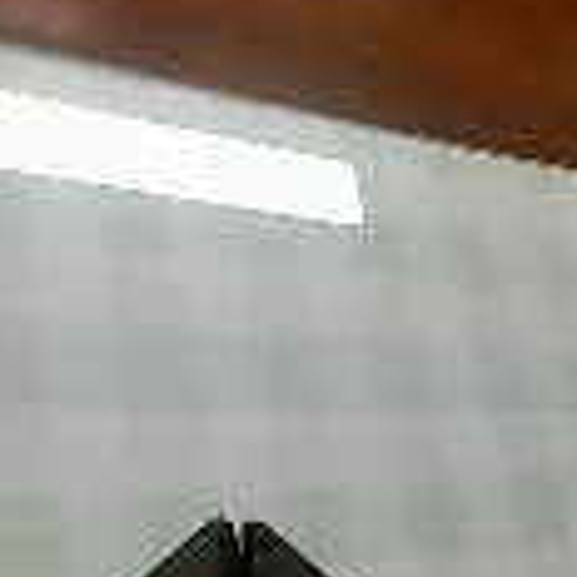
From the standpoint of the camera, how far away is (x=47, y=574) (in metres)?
0.477

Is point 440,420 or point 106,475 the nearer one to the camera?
point 106,475

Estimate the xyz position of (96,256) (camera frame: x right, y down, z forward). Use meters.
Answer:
(-0.089, -0.015, 0.555)

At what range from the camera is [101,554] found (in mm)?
495

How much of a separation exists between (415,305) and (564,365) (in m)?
0.117

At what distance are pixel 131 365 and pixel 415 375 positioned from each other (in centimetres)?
17.6

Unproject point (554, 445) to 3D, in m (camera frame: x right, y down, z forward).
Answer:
(0.154, 0.091, 0.690)

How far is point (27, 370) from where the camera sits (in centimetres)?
50.9

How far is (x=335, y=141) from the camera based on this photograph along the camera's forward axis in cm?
68.7

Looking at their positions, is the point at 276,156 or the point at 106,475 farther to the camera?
the point at 276,156

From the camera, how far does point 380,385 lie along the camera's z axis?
62.9 cm

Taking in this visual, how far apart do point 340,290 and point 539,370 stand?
148mm

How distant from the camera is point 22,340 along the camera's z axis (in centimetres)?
51.3

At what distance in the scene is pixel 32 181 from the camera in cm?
55.3

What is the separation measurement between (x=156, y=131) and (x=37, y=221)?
94 mm

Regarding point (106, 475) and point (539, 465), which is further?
point (539, 465)

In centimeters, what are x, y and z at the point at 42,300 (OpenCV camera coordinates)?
(-10.9, 0.5, 52.7)

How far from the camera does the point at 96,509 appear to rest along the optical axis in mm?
502

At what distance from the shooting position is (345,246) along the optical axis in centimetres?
65.7

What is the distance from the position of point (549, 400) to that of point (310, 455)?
0.190m

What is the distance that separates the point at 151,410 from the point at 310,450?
0.292ft
